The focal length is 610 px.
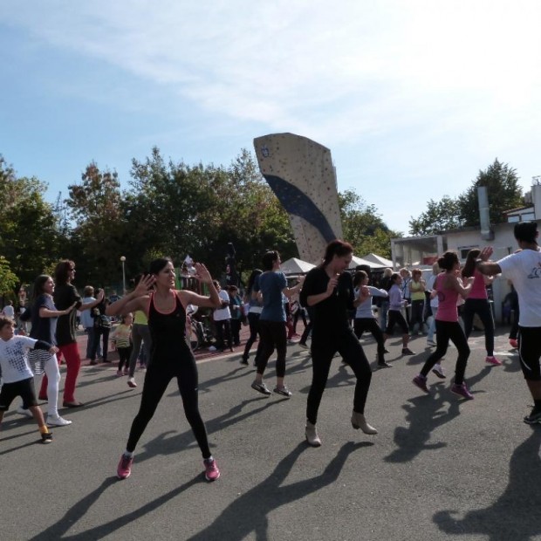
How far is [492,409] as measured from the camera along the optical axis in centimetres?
645

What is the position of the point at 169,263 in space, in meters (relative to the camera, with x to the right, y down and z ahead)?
(-0.82, -0.06, 4.94)

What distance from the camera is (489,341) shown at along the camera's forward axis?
9359 millimetres

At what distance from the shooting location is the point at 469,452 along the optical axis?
502 cm

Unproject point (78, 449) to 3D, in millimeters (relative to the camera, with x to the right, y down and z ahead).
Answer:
(-1880, 1760, 5965)

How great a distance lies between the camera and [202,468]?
5.09 metres

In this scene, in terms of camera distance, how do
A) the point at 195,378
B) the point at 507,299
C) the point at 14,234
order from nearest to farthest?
the point at 195,378 < the point at 507,299 < the point at 14,234

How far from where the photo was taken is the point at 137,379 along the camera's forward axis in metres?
10.6

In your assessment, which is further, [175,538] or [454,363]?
[454,363]

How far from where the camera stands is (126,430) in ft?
21.8

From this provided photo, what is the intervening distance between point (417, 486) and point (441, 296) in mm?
3628

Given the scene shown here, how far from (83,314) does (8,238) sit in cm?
2572

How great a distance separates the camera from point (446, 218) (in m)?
73.5

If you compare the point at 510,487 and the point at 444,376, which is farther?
the point at 444,376

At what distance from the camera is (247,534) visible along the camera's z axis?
367 cm

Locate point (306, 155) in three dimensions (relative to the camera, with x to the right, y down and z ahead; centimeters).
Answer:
(101, -322, 1703)

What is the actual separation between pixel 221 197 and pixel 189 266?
27.1m

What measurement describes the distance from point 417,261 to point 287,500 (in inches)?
991

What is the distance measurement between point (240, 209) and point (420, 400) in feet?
121

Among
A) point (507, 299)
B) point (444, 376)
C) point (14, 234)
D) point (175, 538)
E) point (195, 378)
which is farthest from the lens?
point (14, 234)

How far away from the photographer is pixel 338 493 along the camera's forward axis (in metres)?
4.26

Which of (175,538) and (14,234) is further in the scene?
(14,234)

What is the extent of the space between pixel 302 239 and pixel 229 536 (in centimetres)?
1413
